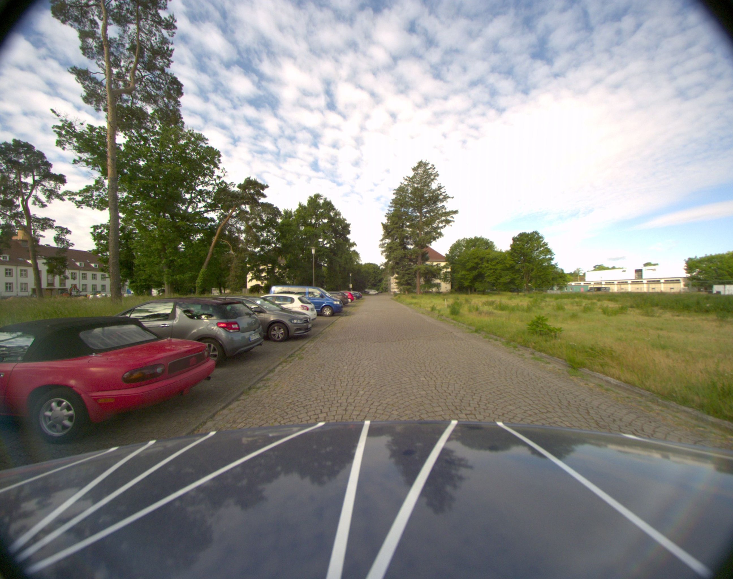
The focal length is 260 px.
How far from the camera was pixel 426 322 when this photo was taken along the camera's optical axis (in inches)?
541

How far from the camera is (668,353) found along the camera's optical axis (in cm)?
644

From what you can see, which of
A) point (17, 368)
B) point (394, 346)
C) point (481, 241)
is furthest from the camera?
point (481, 241)

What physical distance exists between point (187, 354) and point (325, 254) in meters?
71.7

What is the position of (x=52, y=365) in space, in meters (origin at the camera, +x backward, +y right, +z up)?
(-2.83, -3.47, -0.80)

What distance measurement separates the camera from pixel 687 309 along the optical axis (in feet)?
44.1

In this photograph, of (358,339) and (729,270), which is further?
(729,270)

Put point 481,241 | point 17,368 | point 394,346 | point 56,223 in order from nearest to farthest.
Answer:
point 17,368 < point 394,346 < point 56,223 < point 481,241

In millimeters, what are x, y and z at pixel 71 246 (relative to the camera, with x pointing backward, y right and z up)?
(-37469, -43085, 6657)

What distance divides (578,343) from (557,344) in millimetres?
877

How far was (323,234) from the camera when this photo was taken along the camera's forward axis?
206 ft

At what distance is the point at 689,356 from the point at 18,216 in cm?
6212

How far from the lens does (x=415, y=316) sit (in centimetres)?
1716

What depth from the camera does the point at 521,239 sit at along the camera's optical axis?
4423 centimetres

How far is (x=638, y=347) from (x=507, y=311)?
31.8ft

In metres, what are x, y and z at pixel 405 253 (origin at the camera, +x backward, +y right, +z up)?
(-56.35, 8.27, 8.49)

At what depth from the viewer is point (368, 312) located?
19403mm

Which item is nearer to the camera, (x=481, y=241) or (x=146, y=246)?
(x=146, y=246)

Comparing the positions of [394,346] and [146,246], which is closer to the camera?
[394,346]

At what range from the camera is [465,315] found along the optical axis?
14.4m

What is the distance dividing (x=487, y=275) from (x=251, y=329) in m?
56.1

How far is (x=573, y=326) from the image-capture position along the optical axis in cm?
1126

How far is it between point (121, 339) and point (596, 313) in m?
21.1
